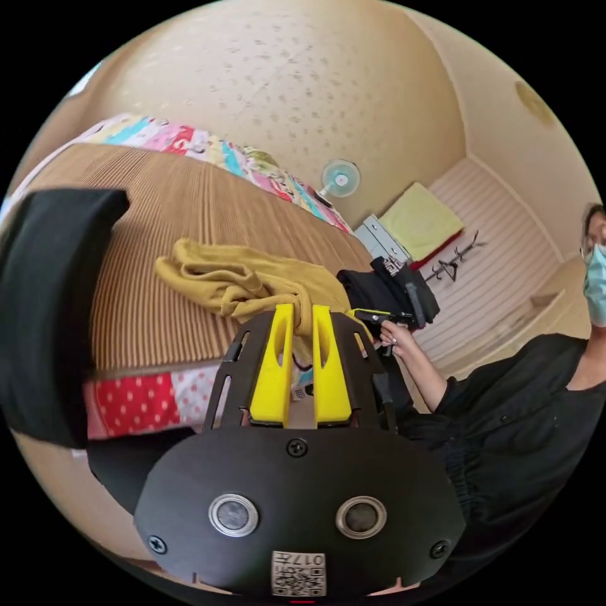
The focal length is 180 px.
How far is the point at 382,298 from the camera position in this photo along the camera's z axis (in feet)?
3.155

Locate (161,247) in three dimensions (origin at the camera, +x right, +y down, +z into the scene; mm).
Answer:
(-398, -171, 376)

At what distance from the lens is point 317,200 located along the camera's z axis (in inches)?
81.52

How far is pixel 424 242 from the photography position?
2.751 metres

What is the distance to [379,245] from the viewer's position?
3.176 m

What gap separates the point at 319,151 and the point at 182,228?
244.0 centimetres

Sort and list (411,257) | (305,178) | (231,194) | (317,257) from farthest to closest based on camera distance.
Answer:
(411,257)
(305,178)
(317,257)
(231,194)

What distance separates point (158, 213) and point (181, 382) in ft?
1.778

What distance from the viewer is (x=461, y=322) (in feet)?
8.736

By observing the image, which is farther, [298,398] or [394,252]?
[394,252]

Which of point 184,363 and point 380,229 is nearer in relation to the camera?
point 184,363

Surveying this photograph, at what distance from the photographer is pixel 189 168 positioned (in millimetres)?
653

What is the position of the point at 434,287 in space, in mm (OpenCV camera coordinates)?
(2542, -446, 2970)

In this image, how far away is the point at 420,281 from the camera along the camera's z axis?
1.028 m

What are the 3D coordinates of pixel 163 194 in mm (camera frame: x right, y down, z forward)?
(-550, -448, 466)

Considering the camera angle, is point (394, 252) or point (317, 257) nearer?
point (317, 257)

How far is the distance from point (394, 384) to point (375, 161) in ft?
10.586

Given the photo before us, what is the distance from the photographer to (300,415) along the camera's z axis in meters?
1.334

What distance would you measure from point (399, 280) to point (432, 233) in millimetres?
2722

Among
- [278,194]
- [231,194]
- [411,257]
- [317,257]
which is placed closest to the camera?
[231,194]

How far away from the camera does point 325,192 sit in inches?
90.46

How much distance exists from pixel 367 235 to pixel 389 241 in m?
0.493

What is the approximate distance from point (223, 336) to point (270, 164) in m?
1.983
